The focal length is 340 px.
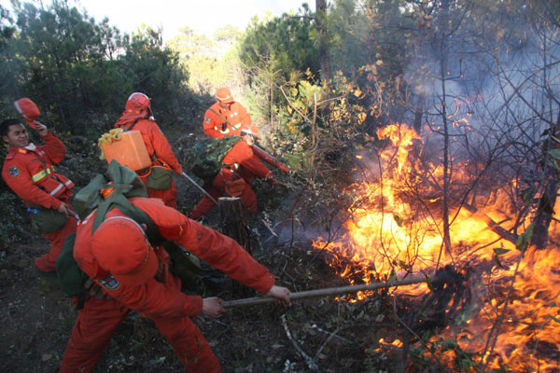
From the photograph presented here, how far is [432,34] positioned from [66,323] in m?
5.96

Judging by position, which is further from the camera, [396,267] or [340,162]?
[340,162]

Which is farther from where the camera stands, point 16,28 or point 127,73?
point 127,73

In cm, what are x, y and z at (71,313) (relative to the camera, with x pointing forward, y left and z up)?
(375, 229, -140)

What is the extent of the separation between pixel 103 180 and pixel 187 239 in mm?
754

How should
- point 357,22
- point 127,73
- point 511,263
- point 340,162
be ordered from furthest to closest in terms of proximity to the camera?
point 127,73 > point 357,22 > point 340,162 > point 511,263

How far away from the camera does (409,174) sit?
4527mm

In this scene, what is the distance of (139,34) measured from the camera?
11.8 meters

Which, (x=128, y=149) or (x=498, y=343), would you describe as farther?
(x=128, y=149)

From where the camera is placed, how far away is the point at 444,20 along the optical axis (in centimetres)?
463

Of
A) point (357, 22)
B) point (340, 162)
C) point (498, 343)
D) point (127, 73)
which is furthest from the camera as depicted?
point (127, 73)

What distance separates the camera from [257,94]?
10.2 metres

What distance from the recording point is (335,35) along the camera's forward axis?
7.55m

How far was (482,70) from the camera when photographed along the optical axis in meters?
4.65

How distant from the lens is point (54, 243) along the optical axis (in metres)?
4.03

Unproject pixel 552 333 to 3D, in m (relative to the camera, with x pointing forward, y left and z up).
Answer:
(2.31, -1.84, -0.99)

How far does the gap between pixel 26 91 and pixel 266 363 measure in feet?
27.6

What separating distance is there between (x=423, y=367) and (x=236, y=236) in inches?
75.9

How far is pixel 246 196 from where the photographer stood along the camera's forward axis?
18.2ft

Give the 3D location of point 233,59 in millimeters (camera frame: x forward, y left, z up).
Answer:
(12594, 1707, 4707)

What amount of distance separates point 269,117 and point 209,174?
186 inches

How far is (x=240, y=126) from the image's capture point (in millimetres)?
6223

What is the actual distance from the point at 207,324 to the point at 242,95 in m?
10.1
